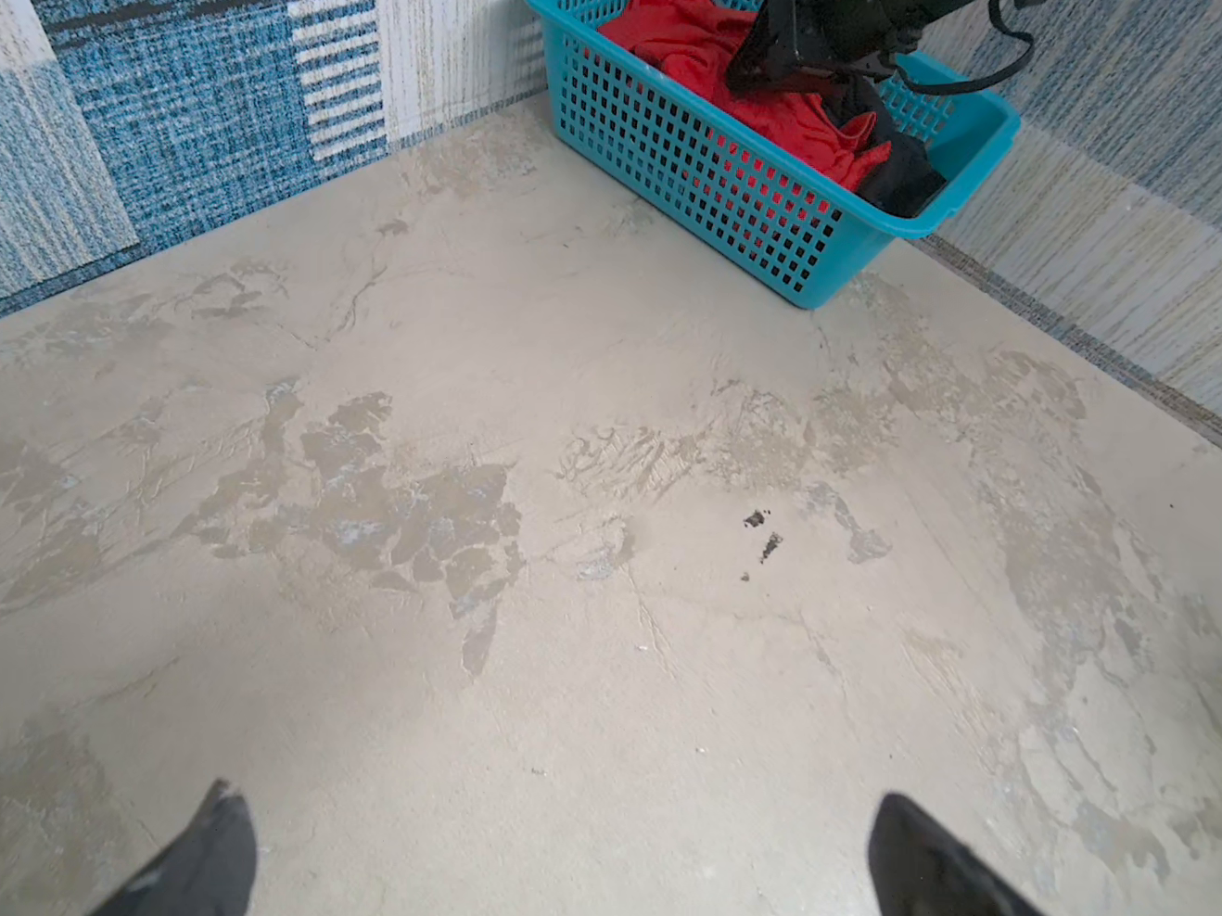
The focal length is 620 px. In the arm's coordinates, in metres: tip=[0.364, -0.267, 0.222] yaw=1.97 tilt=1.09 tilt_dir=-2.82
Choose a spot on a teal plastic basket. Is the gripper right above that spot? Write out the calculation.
Teal plastic basket: pixel (796, 231)
Where the gripper would land: (486, 902)
Error right in the picture ~ 0.198 m
Error up in the picture ~ 0.374 m
Picture right, in the arm's axes = (cos(yaw), sin(yaw)) = (cos(1.97), sin(1.97)) = (-0.389, 0.921)
Picture up, in the arm's axes = (-sin(yaw), cos(yaw)) = (-0.921, -0.389)
Move = error right * picture right + error up * picture up = 0.198 * (-0.389, 0.921) + 0.374 * (-0.921, -0.389) = (-0.421, 0.037) m
Target = tip + move = (0.364, -0.267) + (-0.421, 0.037) = (-0.057, -0.230) m
Distance to move = sqrt((-0.421)**2 + 0.037**2) = 0.423 m
Lined up (within 0.02 m)? 0.423 >= 0.02, so no
